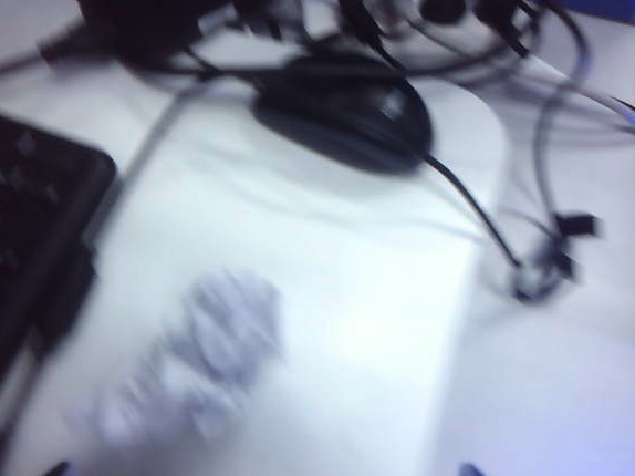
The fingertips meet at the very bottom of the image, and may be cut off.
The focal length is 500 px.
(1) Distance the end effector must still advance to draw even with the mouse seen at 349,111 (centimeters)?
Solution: 21 centimeters more.
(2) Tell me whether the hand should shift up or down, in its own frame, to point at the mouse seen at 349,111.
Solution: Move the gripper up.
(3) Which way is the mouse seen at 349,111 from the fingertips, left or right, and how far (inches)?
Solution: Close to 1 inch right.
